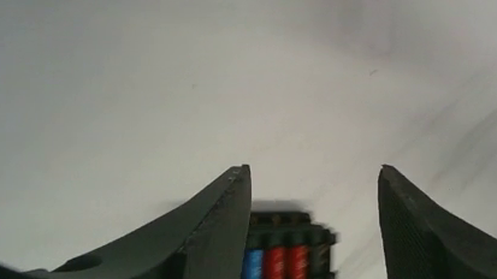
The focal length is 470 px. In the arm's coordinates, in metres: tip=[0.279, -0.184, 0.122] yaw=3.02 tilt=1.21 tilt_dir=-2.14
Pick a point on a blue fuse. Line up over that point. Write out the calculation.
Blue fuse: pixel (254, 254)
Where the gripper would land: (124, 172)
Offset right in the picture ≈ 0.050 m
Offset up in the picture ≈ -0.040 m
Picture right, in the arm's axes = (cos(yaw), sin(yaw)) = (cos(3.02), sin(3.02)) = (-0.993, 0.121)
Picture up, in the arm's axes = (-sin(yaw), cos(yaw)) = (-0.121, -0.993)
Move = offset right × picture right + offset up × picture up = 0.050 × (-0.993, 0.121) + (-0.040) × (-0.121, -0.993) = (-0.045, 0.046) m
New position = tip + move = (0.279, -0.184) + (-0.045, 0.046) = (0.234, -0.138) m
Length of the move = √((-0.045)² + 0.046²) = 0.064 m
Lined up before moving (within 0.02 m)? 0.064 ≥ 0.02, so no
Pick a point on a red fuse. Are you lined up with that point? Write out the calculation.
Red fuse: pixel (296, 251)
Where the gripper would land: (124, 172)
Offset right in the picture ≈ 0.081 m
Offset up in the picture ≈ -0.043 m
Picture right, in the arm's axes = (cos(yaw), sin(yaw)) = (cos(3.02), sin(3.02)) = (-0.993, 0.121)
Picture up, in the arm's axes = (-sin(yaw), cos(yaw)) = (-0.121, -0.993)
Move = offset right × picture right + offset up × picture up = 0.081 × (-0.993, 0.121) + (-0.043) × (-0.121, -0.993) = (-0.075, 0.052) m
New position = tip + move = (0.279, -0.184) + (-0.075, 0.052) = (0.204, -0.132) m
Length of the move = √((-0.075)² + 0.052²) = 0.091 m
Lined up (within 0.02 m)? 0.091 ≥ 0.02, so no
